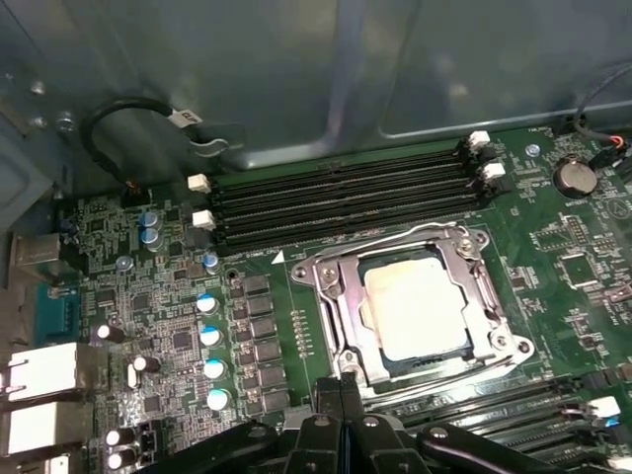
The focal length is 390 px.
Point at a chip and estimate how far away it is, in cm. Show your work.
Position in the image: (260, 305)
Endpoints: (247, 307), (271, 303)
Apparent size = sqrt((271 - 247)^2 + (307 - 303)^2) = 24 px
True size ≈ 1.1 cm
Distance from the camera = focal length * true size / apparent size = 390 * 1.1 / 24 = 17.9 cm
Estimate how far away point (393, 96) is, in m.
0.185
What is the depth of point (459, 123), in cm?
21.8
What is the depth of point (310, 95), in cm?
17.6
